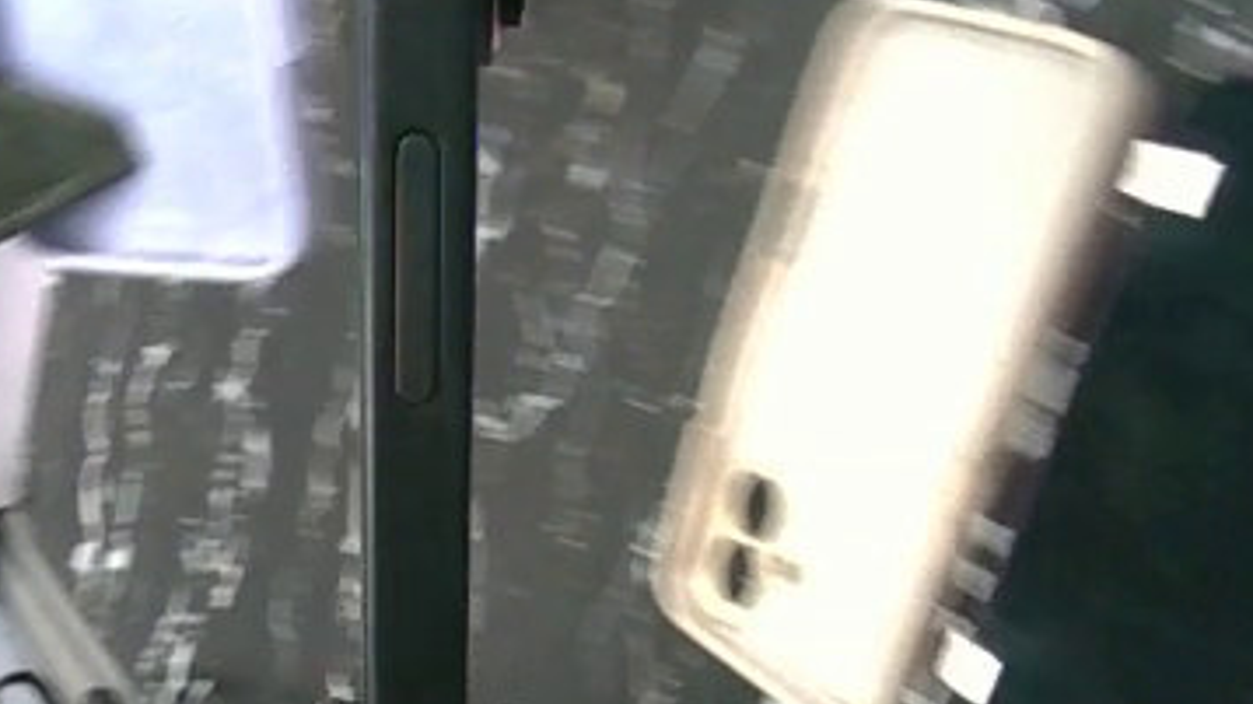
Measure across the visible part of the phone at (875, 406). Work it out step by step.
True size ≈ 15.4 cm
Opposite edges: (778, 700), (1005, 19)
Size in the image = √((1005 - 778)² + (700 - 19)²) = 718 px
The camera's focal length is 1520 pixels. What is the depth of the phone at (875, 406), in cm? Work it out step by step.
Depth = focal length · true size / size in the image = 1520 · 15.4 / 718 = 32.6 cm
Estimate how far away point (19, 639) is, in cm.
83.3
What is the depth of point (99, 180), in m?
0.32
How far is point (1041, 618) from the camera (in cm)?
29.5
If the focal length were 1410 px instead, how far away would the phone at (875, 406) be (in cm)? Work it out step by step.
Depth = focal length · true size / size in the image = 1410 · 15.4 / 718 = 30.2 cm
